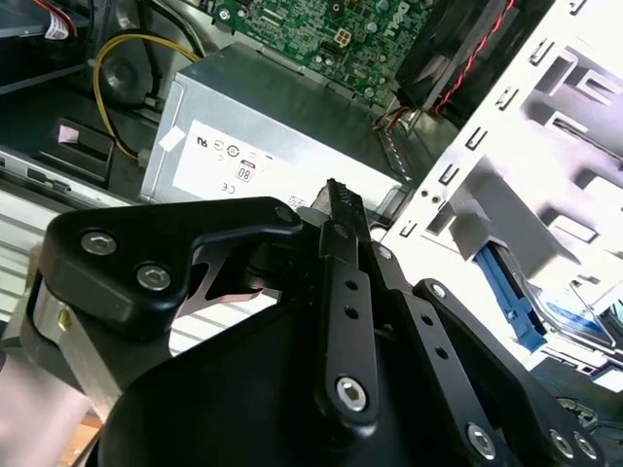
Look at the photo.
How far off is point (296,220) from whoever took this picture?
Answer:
11.9 cm
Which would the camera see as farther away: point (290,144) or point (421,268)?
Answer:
point (421,268)
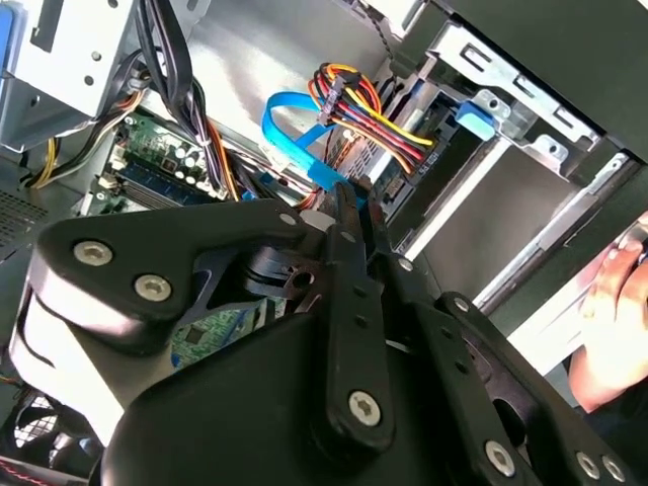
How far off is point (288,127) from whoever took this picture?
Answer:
32.4 cm
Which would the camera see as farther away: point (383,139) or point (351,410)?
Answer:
point (383,139)
